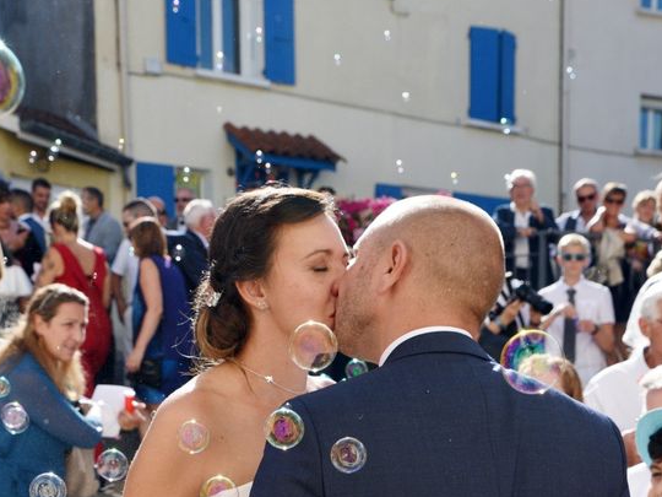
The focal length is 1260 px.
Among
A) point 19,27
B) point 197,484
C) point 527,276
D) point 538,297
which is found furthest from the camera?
point 19,27

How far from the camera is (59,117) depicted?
1267cm

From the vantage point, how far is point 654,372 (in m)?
4.07

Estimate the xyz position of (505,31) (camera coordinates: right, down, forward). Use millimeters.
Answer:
(2315, -2875, 16756)

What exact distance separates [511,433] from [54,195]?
34.4 ft

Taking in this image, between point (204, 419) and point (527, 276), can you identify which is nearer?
point (204, 419)

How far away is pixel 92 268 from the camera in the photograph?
7877mm

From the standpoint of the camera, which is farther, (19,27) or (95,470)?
(19,27)

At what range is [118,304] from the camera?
28.7 ft

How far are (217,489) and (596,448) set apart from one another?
0.94m

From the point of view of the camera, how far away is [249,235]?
295 centimetres

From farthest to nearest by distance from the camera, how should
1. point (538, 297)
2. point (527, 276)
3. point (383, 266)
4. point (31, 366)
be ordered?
point (527, 276)
point (538, 297)
point (31, 366)
point (383, 266)

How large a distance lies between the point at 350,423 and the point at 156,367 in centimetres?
513

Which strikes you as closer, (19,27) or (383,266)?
(383,266)

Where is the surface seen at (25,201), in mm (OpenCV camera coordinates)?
(-2214, -337, 9143)

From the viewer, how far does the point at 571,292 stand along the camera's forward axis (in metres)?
7.31

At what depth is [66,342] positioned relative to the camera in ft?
17.1

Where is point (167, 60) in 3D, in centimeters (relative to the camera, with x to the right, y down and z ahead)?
(-169, -194, 1308)

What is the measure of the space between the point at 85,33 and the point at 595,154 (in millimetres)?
8113

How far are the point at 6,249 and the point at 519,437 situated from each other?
19.8 feet

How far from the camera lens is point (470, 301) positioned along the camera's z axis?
2239mm

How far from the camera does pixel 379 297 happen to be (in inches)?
87.8

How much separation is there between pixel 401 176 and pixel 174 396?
12629 millimetres
